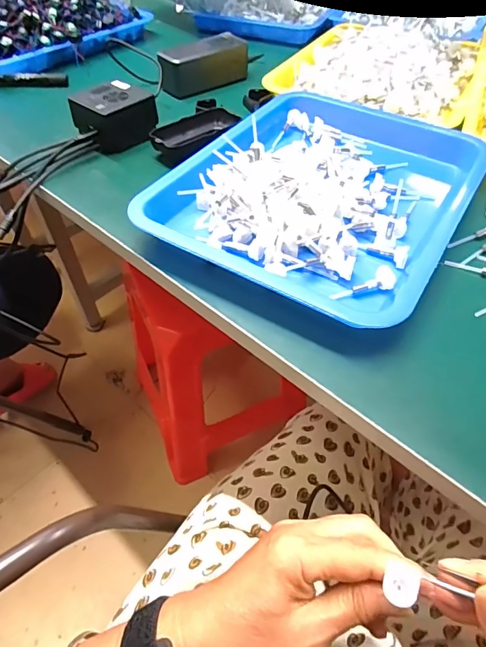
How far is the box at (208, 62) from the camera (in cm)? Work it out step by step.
Edge pixels: (162, 78), (247, 52)
True span: about 13.3 cm
Span in the image = sqrt((247 - 162)^2 + (78 - 52)^2) = 89 px
Focal length: about 420 px
Distance = focal length * true span / span in the image = 420 * 13.3 / 89 = 62.8 cm
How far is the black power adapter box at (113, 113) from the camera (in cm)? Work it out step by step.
Edge pixels: (74, 126), (155, 98)
True span: about 10.2 cm
Span in the image = sqrt((155 - 74)^2 + (126 - 98)^2) = 86 px
Distance = focal length * true span / span in the image = 420 * 10.2 / 86 = 49.8 cm
